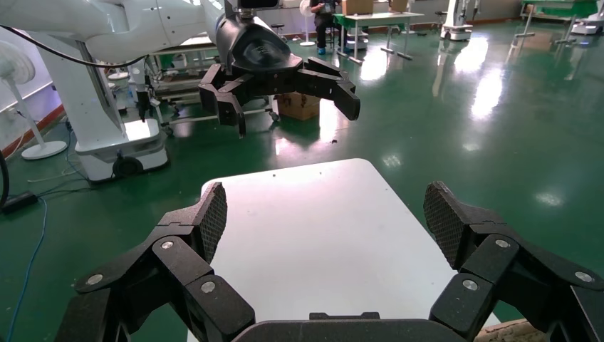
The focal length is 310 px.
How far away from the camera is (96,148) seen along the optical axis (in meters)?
1.338

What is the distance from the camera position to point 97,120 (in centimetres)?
129.4

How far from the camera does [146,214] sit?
130.0cm

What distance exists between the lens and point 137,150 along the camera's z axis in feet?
4.718

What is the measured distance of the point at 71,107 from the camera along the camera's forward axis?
123.9 centimetres
